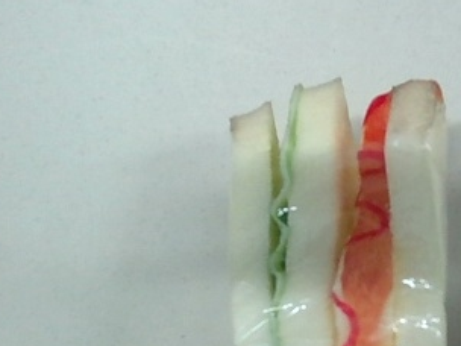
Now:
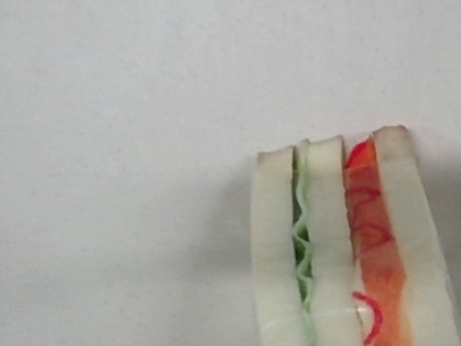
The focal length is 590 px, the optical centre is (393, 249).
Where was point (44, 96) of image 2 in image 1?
[87, 24]
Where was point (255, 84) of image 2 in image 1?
[280, 11]
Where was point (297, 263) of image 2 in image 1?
moved
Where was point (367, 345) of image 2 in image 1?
moved
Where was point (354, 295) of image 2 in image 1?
moved
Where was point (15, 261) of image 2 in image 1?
[62, 181]
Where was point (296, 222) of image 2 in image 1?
moved
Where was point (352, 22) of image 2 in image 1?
out of view
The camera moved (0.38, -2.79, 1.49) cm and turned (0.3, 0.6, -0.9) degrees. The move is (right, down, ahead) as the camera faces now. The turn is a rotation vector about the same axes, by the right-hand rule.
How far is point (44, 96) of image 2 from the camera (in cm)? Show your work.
In image 1: (87, 24)
Lens distortion: small
Corrected for the turn = (87, 24) rotated by (-0.3, -0.6, 0.9) degrees = (83, 21)
Shift in y = 21 - 96 = -75 px
Pixels from centre = 21 - 249 = -228 px
Depth = (focal length × move down - pixels from centre × move ahead) / shift = (590 × (-2.79) - (-228) × 1.49) / (-75) = (-1646.1 - (-339.72)) / (-75) = -1306.38 / (-75) = 17.4 cm
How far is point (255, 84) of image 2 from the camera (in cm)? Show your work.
In image 1: (280, 11)
Lens distortion: small
Corrected for the turn = (280, 11) rotated by (-0.3, -0.6, 0.9) degrees = (278, 12)
Shift in y = 12 - 84 = -72 px
Pixels from centre = 12 - 249 = -237 px
Depth = (focal length × move down - pixels from centre × move ahead) / shift = (590 × (-2.79) - (-237) × 1.49) / (-72) = (-1646.1 - (-353.13)) / (-72) = -1292.97 / (-72) = 18.0 cm
